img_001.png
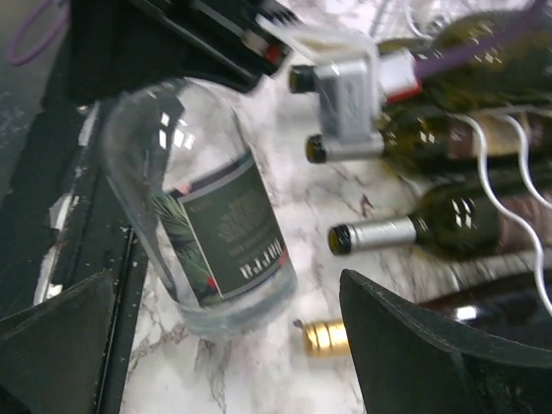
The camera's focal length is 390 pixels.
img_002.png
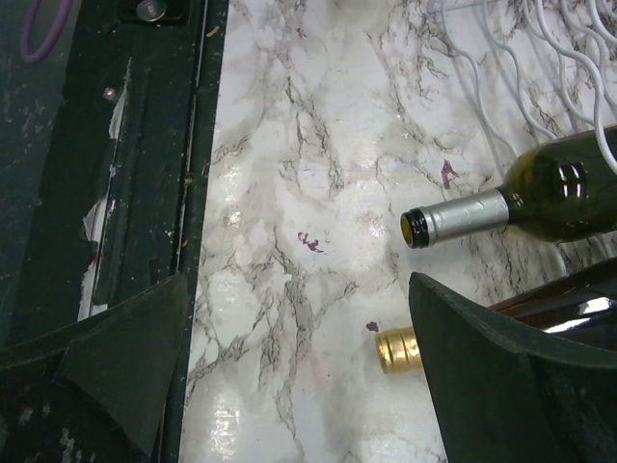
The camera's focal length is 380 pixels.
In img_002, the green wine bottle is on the right.
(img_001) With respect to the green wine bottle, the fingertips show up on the left side of the frame.
